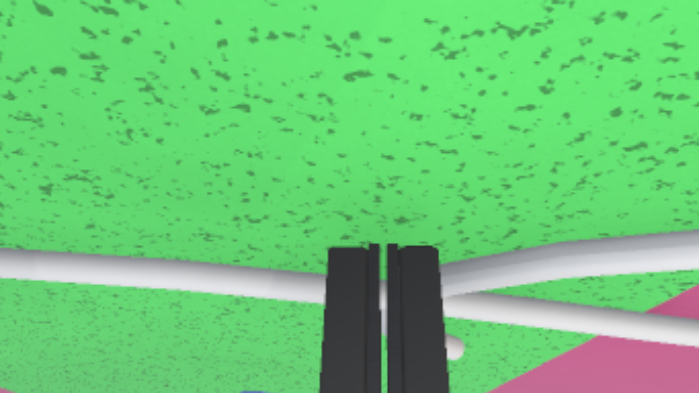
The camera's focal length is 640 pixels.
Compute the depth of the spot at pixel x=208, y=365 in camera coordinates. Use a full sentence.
The camera sees the spot at pixel x=208, y=365 at a depth of 24.3 cm.

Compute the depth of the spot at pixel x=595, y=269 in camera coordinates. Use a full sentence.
The camera sees the spot at pixel x=595, y=269 at a depth of 10.3 cm.

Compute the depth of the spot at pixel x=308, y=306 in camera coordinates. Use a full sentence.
The camera sees the spot at pixel x=308, y=306 at a depth of 15.7 cm.

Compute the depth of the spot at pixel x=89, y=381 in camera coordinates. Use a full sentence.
The camera sees the spot at pixel x=89, y=381 at a depth of 30.6 cm.

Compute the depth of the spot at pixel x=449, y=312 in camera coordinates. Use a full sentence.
The camera sees the spot at pixel x=449, y=312 at a depth of 13.2 cm.

